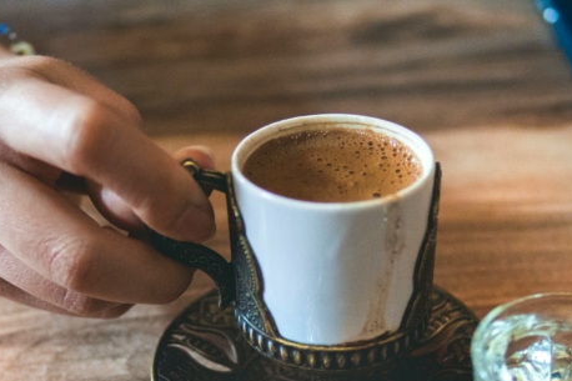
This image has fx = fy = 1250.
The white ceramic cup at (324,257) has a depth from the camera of 387 millimetres.
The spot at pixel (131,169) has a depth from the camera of 386 millimetres.
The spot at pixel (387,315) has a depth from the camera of 410 millimetres.
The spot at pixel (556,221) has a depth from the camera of 541 millimetres.
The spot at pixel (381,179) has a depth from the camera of 418 millimetres.
